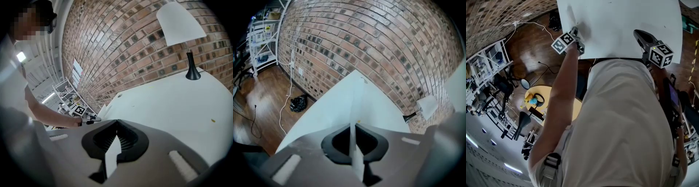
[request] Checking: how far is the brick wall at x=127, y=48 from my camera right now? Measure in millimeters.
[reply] About 345 millimeters.
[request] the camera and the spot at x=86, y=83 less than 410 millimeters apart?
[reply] No.
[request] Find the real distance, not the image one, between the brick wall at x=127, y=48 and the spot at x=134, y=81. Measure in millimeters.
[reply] About 287 millimeters.
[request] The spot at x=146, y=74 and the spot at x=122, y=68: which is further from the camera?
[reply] The spot at x=122, y=68.
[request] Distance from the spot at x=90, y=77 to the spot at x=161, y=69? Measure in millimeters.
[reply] About 911 millimeters.
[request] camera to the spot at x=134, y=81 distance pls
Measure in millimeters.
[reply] About 492 millimeters.
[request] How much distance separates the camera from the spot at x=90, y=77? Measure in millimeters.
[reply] About 822 millimeters.
